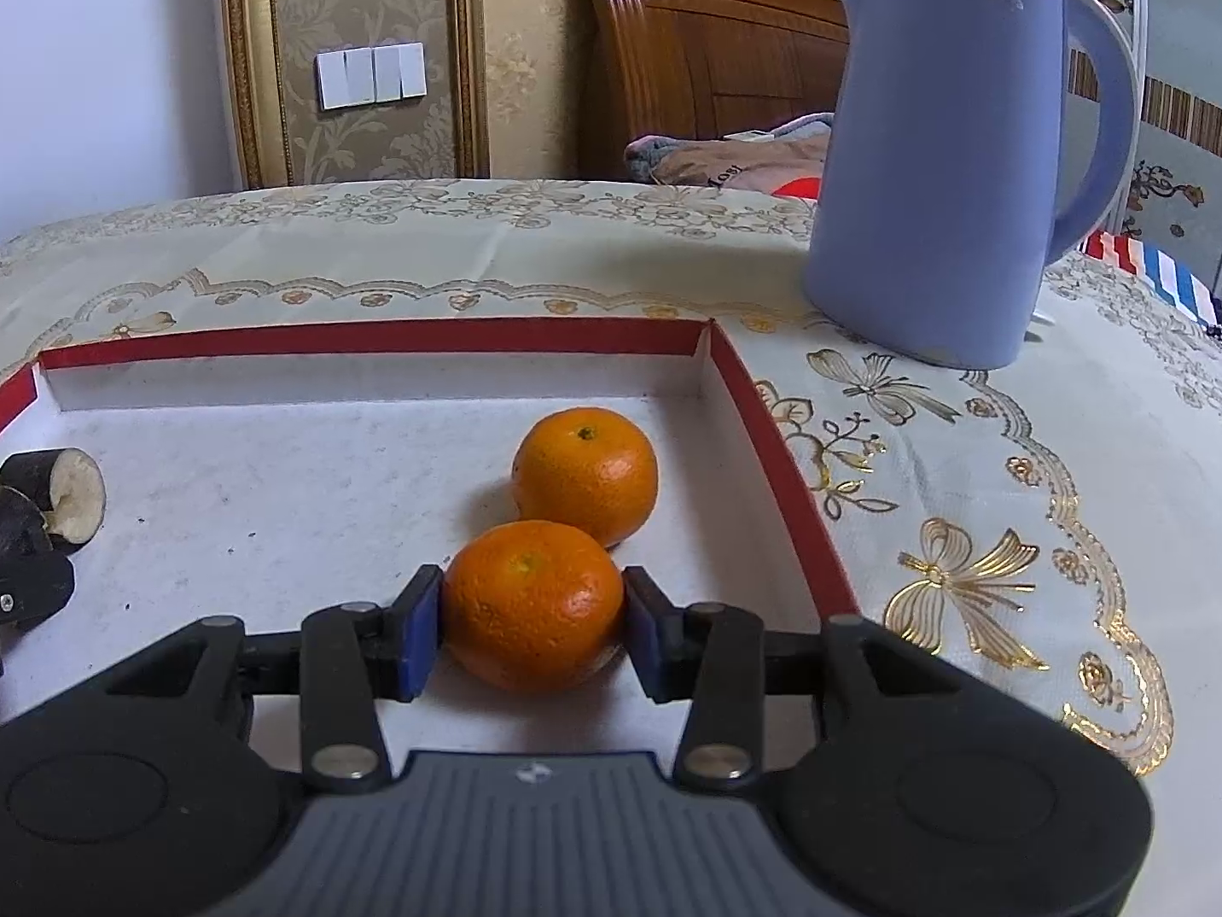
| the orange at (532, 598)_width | 3.7 cm |
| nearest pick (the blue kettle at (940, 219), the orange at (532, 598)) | the orange |
